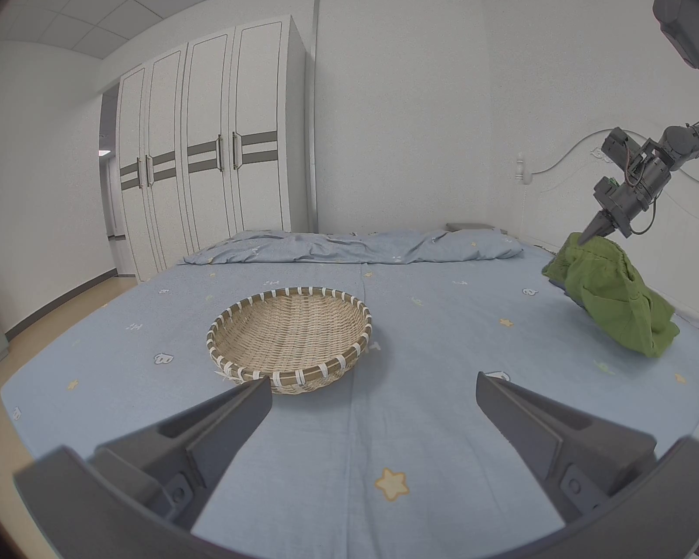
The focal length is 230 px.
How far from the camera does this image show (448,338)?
42.5 cm

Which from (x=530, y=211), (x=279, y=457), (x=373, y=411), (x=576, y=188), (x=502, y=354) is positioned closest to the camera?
(x=279, y=457)

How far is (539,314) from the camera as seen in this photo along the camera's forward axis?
0.457 m

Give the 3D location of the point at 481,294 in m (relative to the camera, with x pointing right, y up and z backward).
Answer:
(0.382, -0.047, -0.591)

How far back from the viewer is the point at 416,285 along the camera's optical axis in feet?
2.193

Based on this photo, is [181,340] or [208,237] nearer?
[181,340]

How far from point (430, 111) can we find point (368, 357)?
1.994m

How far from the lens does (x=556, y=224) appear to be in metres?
0.902

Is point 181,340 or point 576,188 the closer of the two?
point 181,340

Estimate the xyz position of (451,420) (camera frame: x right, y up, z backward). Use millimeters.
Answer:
(133, -192, -257)

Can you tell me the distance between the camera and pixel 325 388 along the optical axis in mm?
329

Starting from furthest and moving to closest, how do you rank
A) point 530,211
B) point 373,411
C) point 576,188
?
1. point 530,211
2. point 576,188
3. point 373,411

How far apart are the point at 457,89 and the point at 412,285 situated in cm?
191.4

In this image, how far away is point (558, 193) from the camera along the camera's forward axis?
85.7 centimetres

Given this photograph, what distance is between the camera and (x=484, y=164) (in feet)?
5.356

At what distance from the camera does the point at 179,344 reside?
16.85 inches

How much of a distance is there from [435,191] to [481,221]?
1.759 ft

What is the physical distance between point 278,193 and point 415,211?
3.702 ft

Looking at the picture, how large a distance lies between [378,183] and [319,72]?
3.544ft

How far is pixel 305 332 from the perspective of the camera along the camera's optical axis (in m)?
0.473

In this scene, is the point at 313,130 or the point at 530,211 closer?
the point at 530,211

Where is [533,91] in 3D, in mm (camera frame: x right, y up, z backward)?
(1130, 1187, -849)

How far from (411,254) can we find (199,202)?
4.745ft
